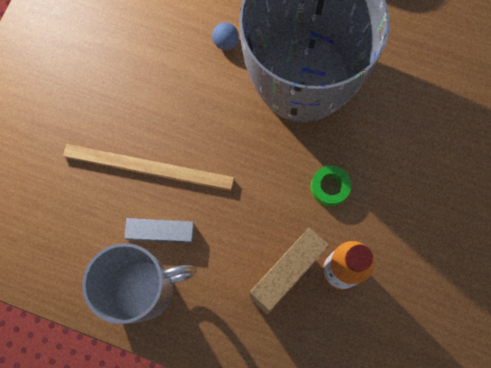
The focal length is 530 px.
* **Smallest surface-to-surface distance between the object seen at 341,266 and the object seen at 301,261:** 0.4 inches
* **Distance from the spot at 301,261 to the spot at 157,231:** 8.9 inches
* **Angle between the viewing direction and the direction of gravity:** 16 degrees
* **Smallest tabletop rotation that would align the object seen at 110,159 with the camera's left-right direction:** 12 degrees
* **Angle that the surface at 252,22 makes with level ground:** 84 degrees
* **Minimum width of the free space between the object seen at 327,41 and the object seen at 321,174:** 2.7 inches
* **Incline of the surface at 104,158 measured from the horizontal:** 1 degree
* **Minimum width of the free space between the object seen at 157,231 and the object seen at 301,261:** 4.4 inches
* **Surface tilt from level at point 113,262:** 87 degrees
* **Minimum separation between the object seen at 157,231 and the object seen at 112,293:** 1.0 inches
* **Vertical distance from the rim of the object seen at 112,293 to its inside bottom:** 4.3 inches
